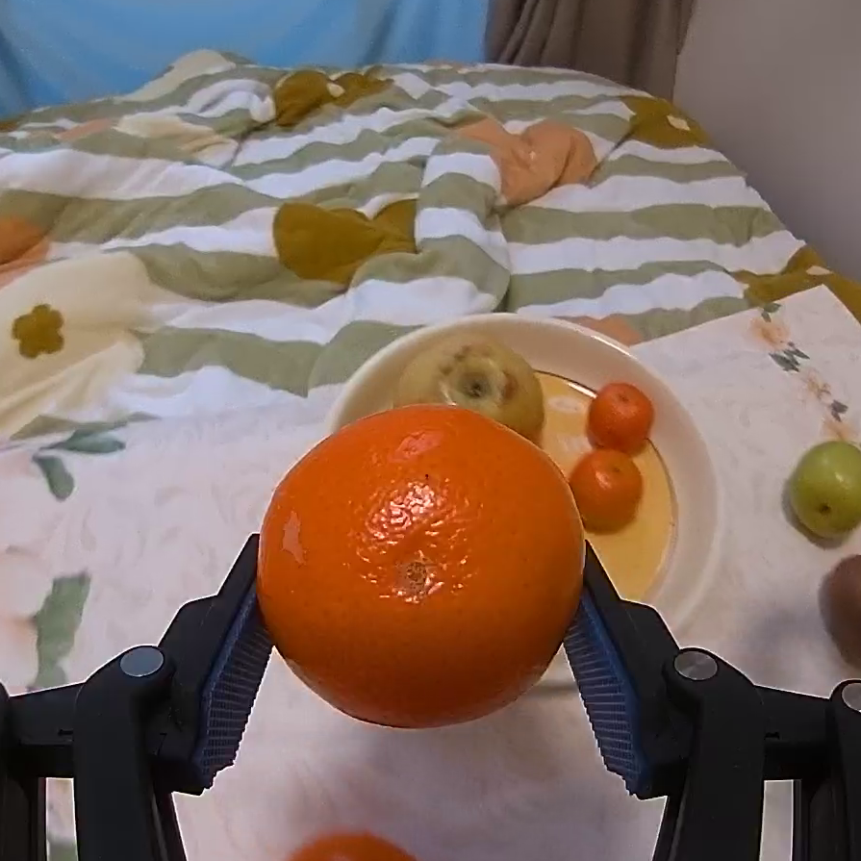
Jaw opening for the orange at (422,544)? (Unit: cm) 5.3
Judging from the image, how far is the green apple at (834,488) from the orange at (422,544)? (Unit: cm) 28.4
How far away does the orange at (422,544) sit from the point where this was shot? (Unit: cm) 8.4
